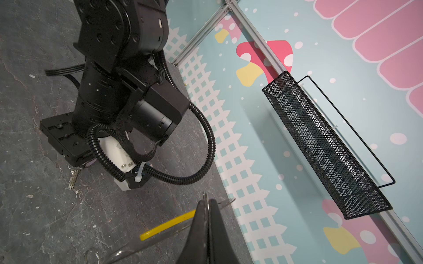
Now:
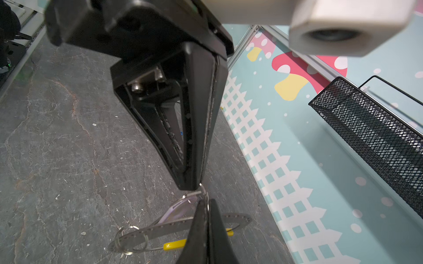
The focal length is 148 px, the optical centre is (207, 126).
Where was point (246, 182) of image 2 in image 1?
[204, 155]
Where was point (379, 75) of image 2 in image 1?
[310, 75]
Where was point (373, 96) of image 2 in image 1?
[304, 91]
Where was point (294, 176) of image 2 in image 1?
[242, 151]
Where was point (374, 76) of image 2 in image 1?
[307, 76]
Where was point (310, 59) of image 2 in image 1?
[268, 53]
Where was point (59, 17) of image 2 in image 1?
moved
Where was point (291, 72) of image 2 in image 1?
[251, 61]
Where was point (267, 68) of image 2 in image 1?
[231, 53]
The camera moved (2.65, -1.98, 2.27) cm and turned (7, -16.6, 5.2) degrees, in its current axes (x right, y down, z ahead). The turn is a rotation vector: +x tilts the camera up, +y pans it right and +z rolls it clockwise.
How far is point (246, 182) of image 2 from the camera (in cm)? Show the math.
In image 1: (204, 155)
Lens distortion: small
Corrected for the turn = (204, 155) rotated by (-7, 16.6, -5.2) degrees = (252, 174)
Disparity in y = 174 - 182 = -8 px, too small to triangulate
Depth ≈ 57.0 cm
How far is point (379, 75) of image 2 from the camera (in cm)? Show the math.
In image 1: (310, 75)
Lens distortion: small
Corrected for the turn = (310, 75) rotated by (-7, 16.6, -5.2) degrees = (378, 69)
Disparity in y = 69 - 75 = -6 px, too small to triangulate
Depth ≈ 42.1 cm
